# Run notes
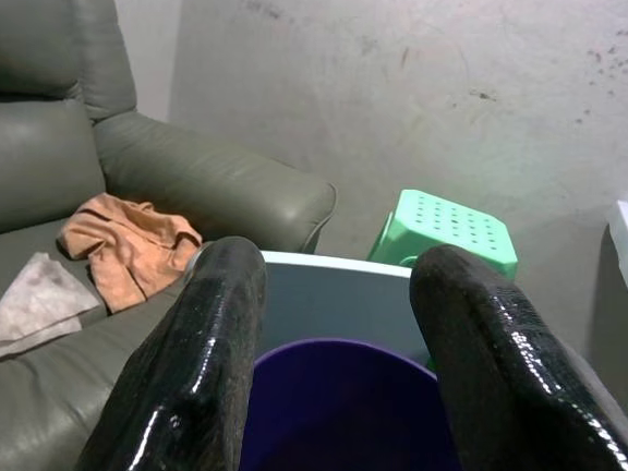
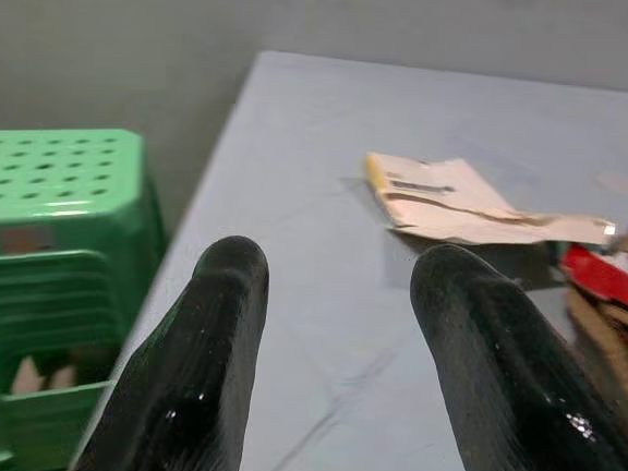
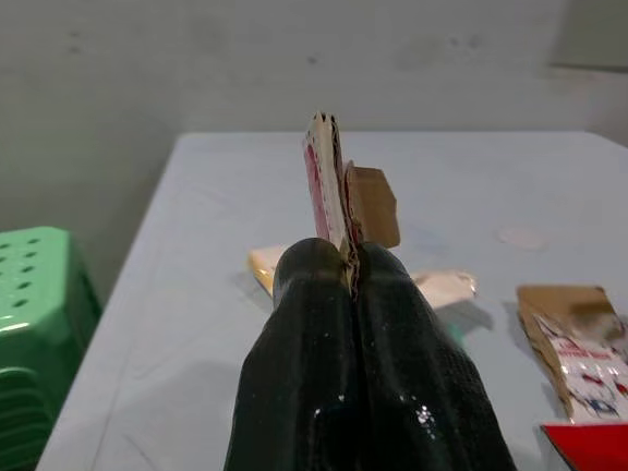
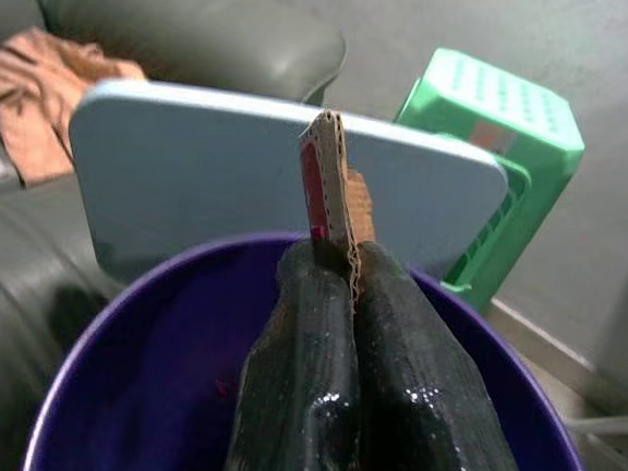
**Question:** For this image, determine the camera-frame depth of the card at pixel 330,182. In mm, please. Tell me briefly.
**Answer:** Depth: 87 mm.

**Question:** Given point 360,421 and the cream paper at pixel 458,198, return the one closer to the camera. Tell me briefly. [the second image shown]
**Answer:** Point 360,421, by the look of it.

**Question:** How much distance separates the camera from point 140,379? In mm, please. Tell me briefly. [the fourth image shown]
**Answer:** 269 mm, roughly.

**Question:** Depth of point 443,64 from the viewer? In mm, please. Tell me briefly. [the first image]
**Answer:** Looks like 1057 mm.

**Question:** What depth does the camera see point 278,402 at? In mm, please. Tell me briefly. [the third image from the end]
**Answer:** About 183 mm from the camera.

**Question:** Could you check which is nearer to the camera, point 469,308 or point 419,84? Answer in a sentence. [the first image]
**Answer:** Pretty sure it's point 469,308.

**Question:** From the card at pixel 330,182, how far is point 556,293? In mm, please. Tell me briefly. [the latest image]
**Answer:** Looks like 1078 mm.

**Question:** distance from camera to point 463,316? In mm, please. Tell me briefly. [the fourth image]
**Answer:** Approximately 301 mm.

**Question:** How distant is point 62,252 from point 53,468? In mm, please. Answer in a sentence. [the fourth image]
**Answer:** My estimate is 275 mm.

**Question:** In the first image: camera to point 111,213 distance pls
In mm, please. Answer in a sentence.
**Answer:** Point 111,213 sits about 860 mm away.

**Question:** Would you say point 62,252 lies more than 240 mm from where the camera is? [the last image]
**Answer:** Yes

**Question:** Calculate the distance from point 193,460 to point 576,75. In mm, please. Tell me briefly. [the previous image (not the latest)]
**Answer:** Roughly 934 mm in a straight line.

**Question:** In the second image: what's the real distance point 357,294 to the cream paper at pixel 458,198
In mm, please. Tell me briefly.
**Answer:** Estimated: 138 mm.

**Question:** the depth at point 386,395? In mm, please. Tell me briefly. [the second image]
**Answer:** About 192 mm from the camera.

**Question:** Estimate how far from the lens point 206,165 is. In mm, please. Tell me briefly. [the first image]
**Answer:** Looks like 918 mm.

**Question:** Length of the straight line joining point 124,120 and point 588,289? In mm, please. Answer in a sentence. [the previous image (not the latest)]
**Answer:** My estimate is 755 mm.

